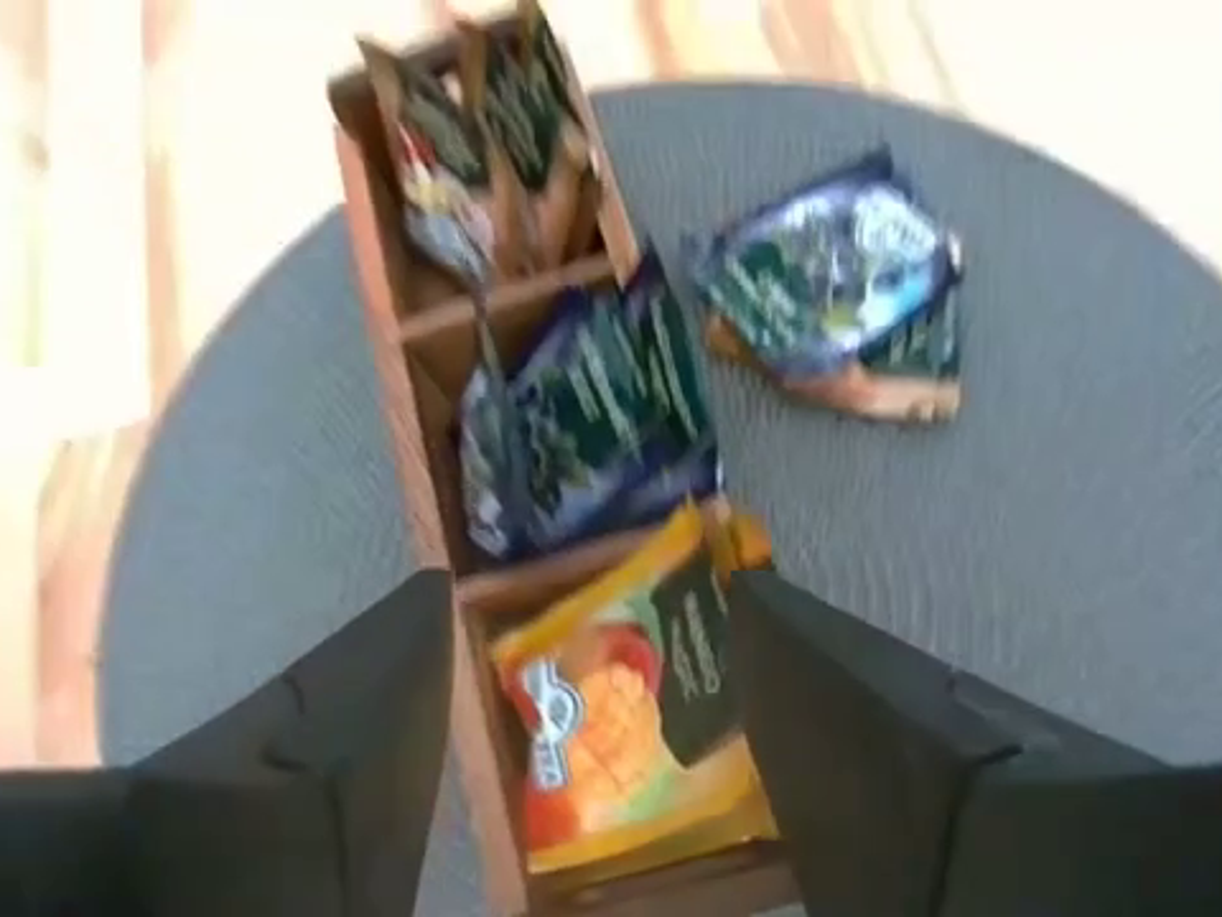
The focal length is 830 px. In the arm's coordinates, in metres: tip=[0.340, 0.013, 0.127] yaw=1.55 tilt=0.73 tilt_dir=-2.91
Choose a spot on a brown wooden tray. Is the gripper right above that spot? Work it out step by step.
Brown wooden tray: pixel (421, 317)
Going straight down, the gripper lands at: (645, 667)
Error right in the picture: about -0.058 m
Error up in the picture: about 0.098 m
Picture right, in the arm's axes = (cos(yaw), sin(yaw)) = (cos(1.55), sin(1.55)) = (0.021, 1.000)
Picture up, in the arm's axes = (-sin(yaw), cos(yaw)) = (-1.000, 0.021)
Move = error right * picture right + error up * picture up = -0.058 * (0.021, 1.000) + 0.098 * (-1.000, 0.021) = (-0.099, -0.056) m
Goal = tip + move = (0.340, 0.013) + (-0.099, -0.056) = (0.241, -0.043) m
Length of the move = sqrt((-0.099)^2 + (-0.056)^2) = 0.114 m
Lined up (within 0.02 m)? 0.114 >= 0.02, so no
